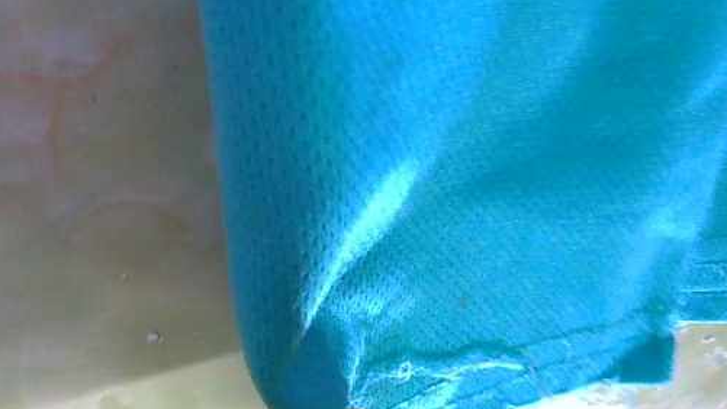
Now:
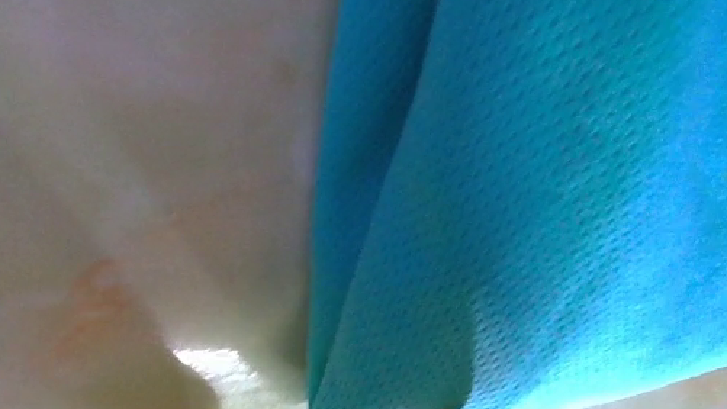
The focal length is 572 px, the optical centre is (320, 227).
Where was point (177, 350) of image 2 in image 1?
moved
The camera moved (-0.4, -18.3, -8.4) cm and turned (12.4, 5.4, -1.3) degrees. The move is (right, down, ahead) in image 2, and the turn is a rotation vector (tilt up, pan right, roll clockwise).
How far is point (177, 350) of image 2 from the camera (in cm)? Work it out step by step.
Match in image 1: it moved, so can't triangulate
Estimated depth: about 8.5 cm
